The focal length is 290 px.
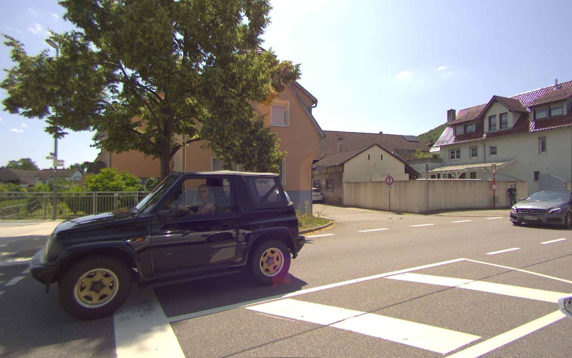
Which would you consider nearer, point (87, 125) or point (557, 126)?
point (87, 125)

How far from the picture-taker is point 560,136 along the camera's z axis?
2642 cm

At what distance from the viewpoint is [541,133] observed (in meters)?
27.8

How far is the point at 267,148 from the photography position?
10.6 meters

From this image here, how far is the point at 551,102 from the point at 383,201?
2061 centimetres

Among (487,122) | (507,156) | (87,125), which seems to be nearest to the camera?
(87,125)

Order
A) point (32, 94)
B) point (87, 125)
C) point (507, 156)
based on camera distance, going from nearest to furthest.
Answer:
1. point (32, 94)
2. point (87, 125)
3. point (507, 156)

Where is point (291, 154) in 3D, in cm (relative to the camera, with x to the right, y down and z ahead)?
(19, -152, 1708)

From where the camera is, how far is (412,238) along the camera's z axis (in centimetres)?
829

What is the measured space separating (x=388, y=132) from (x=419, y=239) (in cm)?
4398

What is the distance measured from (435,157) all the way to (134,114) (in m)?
36.3

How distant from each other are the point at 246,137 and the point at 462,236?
7.62 metres

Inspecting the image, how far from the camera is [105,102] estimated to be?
32.6 feet

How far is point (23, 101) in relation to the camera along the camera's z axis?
323 inches

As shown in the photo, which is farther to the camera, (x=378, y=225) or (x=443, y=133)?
(x=443, y=133)

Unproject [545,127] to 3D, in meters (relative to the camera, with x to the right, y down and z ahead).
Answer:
(24.10, -4.83, 27.50)

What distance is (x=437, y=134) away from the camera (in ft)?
128

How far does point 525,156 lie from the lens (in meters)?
29.0

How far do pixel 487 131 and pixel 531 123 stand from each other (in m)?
4.26

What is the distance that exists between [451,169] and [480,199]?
45.6 feet

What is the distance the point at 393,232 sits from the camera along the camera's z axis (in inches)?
369

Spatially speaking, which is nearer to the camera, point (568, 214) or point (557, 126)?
point (568, 214)

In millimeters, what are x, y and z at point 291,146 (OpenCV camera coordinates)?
(211, -1941, 17057)
